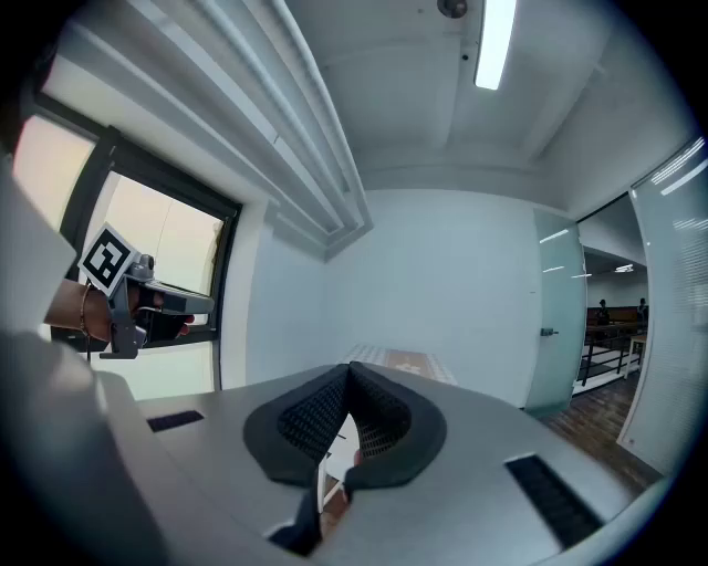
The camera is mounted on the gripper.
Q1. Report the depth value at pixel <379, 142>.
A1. Around 190.9 centimetres.

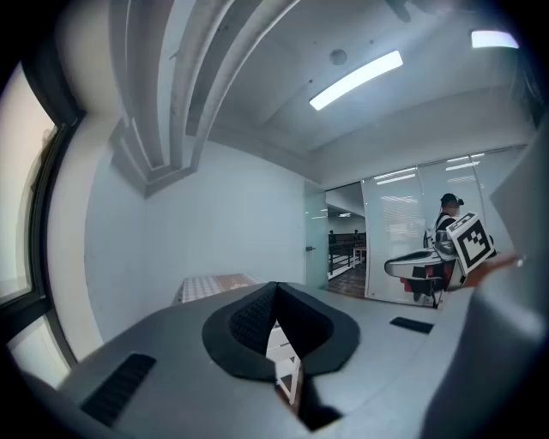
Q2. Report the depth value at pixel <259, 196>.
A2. Around 190.8 centimetres.

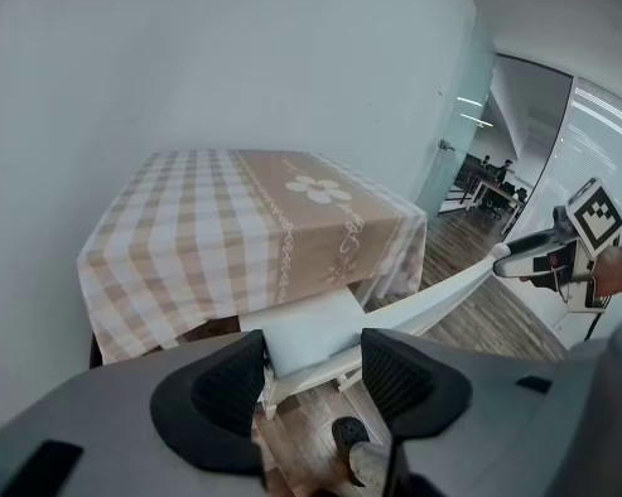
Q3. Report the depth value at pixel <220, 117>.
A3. Around 62.9 centimetres.

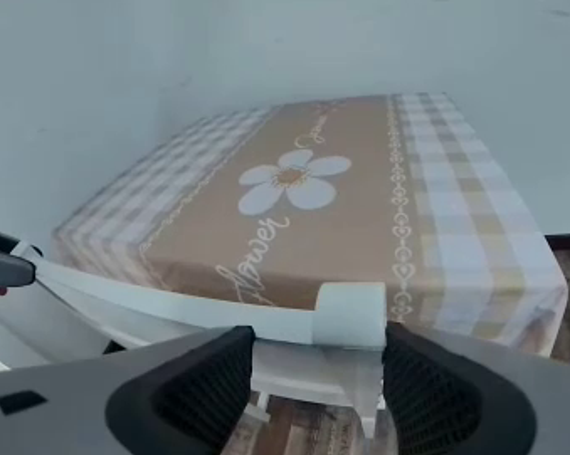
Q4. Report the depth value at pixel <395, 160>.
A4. Around 32.7 centimetres.

